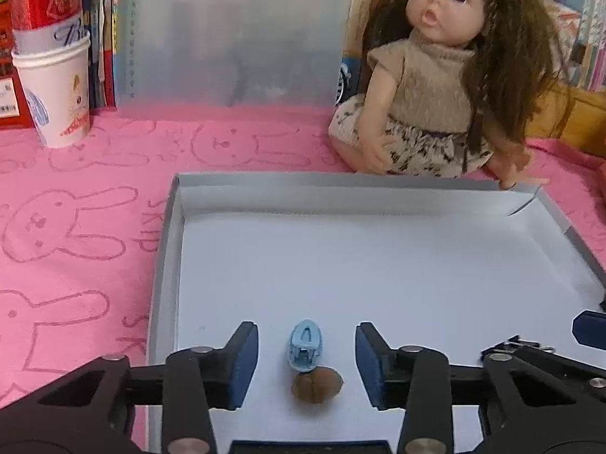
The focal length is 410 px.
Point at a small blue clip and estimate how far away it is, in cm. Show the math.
Position in the image: (306, 341)
Edge pixels: (288, 345), (321, 346)
Apparent span = √((321 - 288)² + (346 - 345)²) = 33 px
Real span ≈ 1.6 cm
Distance from the camera = focal length × real span / apparent span = 410 × 1.6 / 33 = 19.9 cm
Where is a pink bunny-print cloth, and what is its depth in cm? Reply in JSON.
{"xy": [18, 252], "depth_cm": 22.5}
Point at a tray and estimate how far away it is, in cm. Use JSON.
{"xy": [454, 267], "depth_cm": 27.1}
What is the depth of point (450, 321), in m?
0.24
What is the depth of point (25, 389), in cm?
16.1
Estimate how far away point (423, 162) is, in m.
0.36
